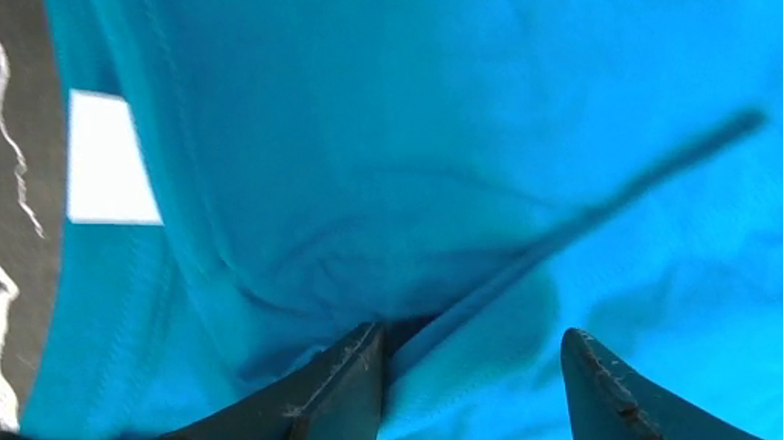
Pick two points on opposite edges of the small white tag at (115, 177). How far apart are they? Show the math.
Real size ≈ 2.8 cm
Edge pixels: (115, 96), (115, 223)
Apparent size = 223 - 96 = 127 px
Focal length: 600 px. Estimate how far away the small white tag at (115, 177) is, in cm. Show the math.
Depth = focal length * real size / apparent size = 600 * 2.8 / 127 = 13.2 cm
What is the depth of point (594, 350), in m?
0.124
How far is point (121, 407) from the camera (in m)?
0.148
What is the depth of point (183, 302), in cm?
14.2
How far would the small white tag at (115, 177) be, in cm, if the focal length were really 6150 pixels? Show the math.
Depth = focal length * real size / apparent size = 6150 * 2.8 / 127 = 135.6 cm
